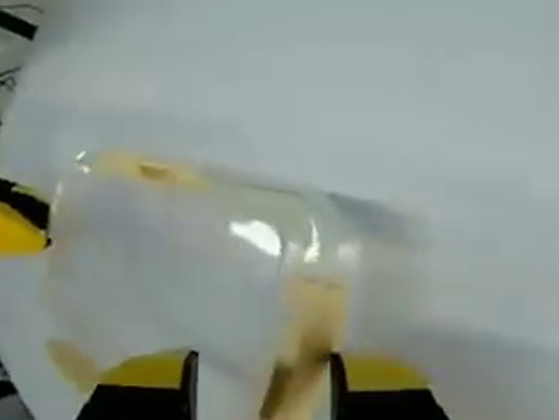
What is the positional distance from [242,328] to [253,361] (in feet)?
0.065

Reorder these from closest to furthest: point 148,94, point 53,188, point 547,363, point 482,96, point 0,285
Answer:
point 547,363
point 482,96
point 148,94
point 53,188
point 0,285

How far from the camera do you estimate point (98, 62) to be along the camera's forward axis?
1.159 ft

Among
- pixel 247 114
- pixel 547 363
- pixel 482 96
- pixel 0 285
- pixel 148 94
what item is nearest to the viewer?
pixel 547 363

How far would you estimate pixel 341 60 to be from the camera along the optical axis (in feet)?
0.658

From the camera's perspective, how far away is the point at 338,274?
0.185 m

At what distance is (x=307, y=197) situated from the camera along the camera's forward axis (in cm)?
20.1

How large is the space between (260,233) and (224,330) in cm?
6.2

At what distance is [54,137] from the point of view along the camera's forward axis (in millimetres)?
380

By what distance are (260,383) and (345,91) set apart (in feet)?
0.546

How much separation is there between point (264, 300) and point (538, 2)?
21.9cm

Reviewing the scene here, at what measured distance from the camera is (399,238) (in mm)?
172

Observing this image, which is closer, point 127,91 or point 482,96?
point 482,96

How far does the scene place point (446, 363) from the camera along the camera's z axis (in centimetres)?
15.1

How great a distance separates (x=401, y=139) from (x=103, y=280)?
9.68 inches

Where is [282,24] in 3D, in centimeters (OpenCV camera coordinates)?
(0.3, -12.0, 22.6)

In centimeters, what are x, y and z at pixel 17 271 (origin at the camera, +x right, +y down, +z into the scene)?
(-32.9, 8.4, 39.7)

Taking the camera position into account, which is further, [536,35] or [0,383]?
[0,383]

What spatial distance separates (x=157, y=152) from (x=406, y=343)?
8.35 inches

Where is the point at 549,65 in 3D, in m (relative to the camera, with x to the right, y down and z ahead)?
(0.131, -0.066, 0.139)

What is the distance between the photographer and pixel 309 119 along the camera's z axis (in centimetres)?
20.6

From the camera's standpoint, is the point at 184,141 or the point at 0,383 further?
the point at 0,383

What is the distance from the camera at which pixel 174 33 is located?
28.7cm
